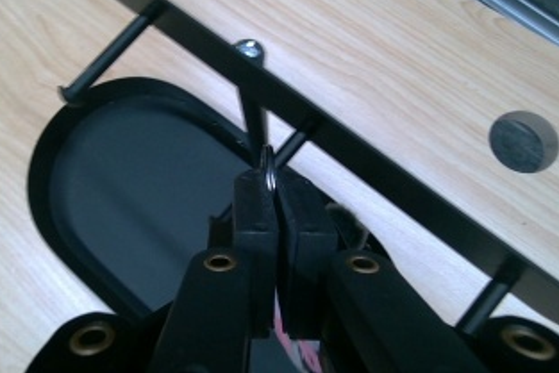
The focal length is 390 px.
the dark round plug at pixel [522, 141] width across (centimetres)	5
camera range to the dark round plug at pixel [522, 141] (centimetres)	29
